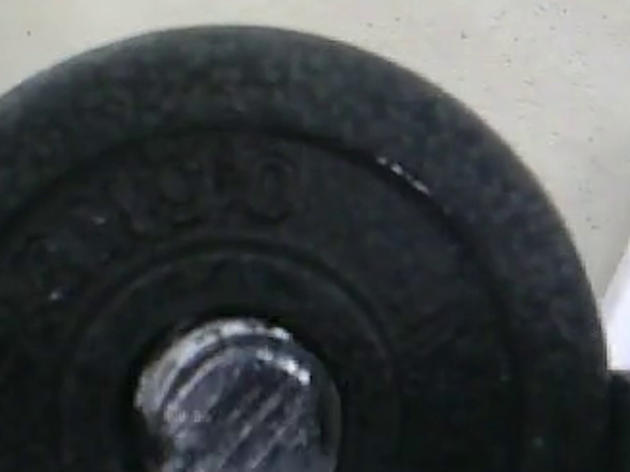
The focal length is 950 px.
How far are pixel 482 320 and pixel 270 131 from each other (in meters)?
0.03

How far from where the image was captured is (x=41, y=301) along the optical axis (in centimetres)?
9.7

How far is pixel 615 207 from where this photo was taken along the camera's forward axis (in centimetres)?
37.7

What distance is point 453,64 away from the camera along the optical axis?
0.41 metres

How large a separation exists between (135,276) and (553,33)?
330mm

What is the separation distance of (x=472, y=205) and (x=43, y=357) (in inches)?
1.88

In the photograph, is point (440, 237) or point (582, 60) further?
point (582, 60)

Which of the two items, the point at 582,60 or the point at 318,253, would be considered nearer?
the point at 318,253

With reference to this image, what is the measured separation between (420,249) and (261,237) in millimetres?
17

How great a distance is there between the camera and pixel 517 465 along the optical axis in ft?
0.34

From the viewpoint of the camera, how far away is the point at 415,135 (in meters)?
0.10

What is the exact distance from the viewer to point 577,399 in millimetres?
105

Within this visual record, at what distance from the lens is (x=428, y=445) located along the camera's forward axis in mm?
101

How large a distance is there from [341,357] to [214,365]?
1.4 centimetres

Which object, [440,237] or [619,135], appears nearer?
[440,237]

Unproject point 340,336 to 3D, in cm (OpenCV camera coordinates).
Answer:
(0.3, 1.0, 10.0)

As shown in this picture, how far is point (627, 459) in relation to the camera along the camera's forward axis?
0.10 metres

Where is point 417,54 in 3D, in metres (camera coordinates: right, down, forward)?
(0.044, -0.078, 0.412)

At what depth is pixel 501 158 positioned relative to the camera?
10.3 centimetres

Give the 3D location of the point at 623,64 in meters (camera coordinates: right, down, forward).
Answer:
(0.120, -0.068, 0.383)
